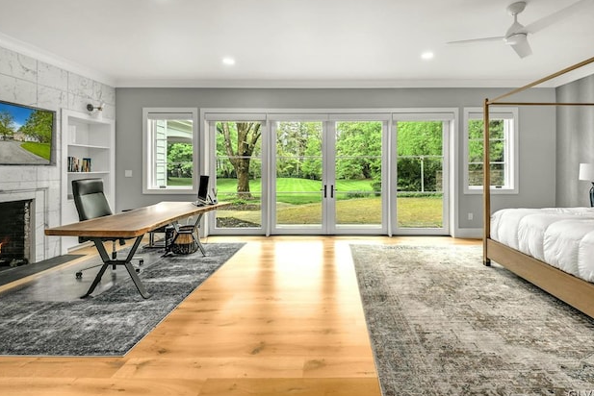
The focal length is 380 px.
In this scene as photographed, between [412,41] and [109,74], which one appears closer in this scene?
[412,41]

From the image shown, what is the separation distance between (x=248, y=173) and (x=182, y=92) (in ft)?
5.70

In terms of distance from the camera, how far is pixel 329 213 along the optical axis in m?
6.48

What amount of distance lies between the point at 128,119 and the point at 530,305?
6082 mm

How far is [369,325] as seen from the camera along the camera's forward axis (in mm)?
2576

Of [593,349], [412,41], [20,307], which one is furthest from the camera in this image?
[412,41]

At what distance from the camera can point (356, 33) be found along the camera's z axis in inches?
161

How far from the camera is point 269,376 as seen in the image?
1922 millimetres

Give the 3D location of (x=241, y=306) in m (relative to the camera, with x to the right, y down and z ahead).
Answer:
(-0.44, 0.85, 2.98)

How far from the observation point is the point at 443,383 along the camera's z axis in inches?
71.9

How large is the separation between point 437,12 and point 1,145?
464cm

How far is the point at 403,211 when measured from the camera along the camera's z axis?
21.2ft

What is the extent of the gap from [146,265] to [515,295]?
3682 mm

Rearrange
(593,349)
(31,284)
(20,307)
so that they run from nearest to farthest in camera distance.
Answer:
1. (593,349)
2. (20,307)
3. (31,284)

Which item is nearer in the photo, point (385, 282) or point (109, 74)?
point (385, 282)

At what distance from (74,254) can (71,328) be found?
2943 mm

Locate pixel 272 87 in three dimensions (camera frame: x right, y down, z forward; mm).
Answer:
(-400, -1826, 6270)

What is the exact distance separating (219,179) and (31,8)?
3.54 m

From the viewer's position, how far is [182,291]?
3322 millimetres

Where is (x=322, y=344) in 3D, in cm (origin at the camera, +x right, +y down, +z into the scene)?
(16, 89, 229)

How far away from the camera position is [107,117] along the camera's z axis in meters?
6.06

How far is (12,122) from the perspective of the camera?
163 inches

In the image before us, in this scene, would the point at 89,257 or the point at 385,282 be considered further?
the point at 89,257
